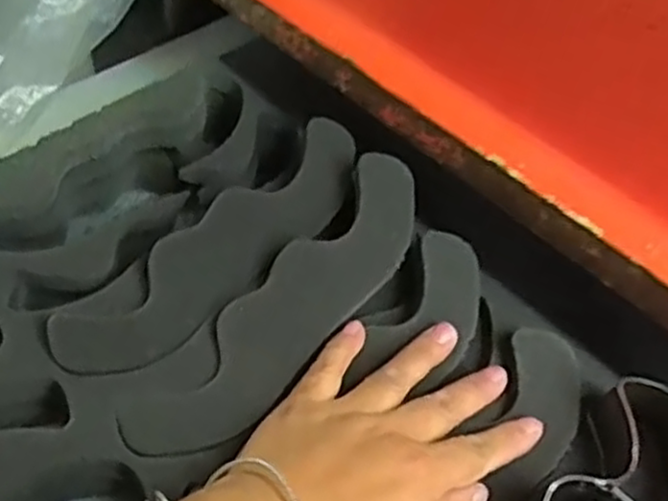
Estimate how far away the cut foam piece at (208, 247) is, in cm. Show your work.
Edge pixels: (66, 370), (355, 149)
Actual size ≈ 20.3 cm
Size in the image = √((355 − 66)² + (370 − 149)²) = 364 px
Focal length ≈ 730 px
Distance from the camera = focal length × actual size / size in the image = 730 × 20.3 / 364 = 40.7 cm
